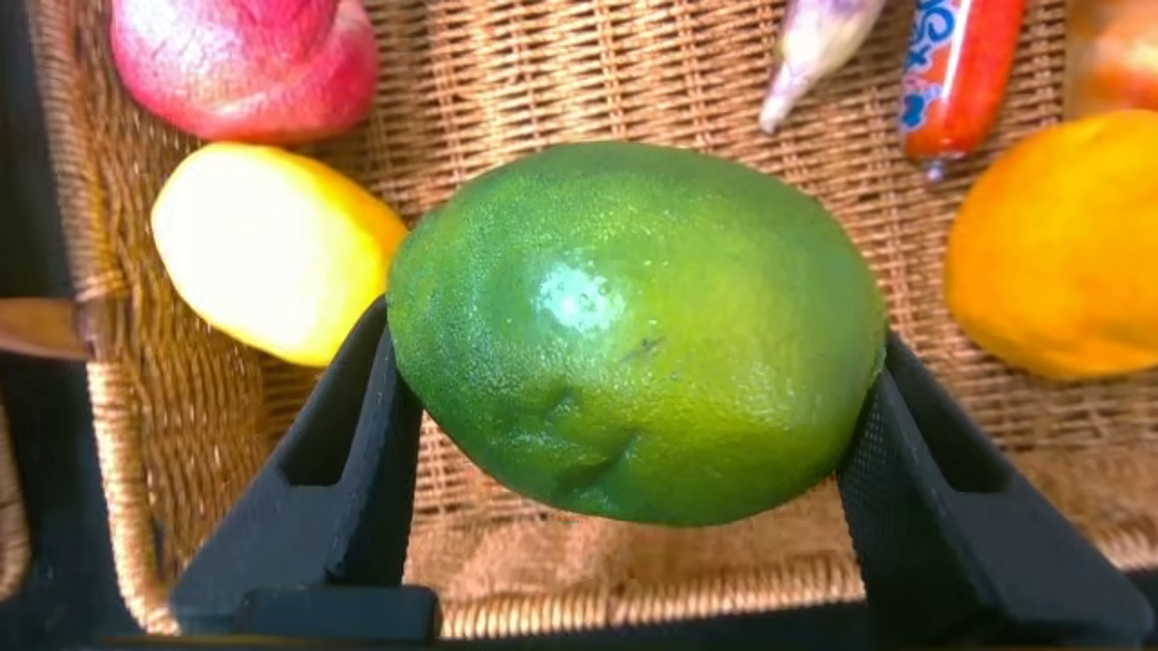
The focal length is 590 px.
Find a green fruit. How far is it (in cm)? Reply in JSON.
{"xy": [637, 304], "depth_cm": 7.8}
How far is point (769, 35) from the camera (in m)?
0.20
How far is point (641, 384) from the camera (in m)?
0.08
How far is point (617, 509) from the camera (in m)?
0.09
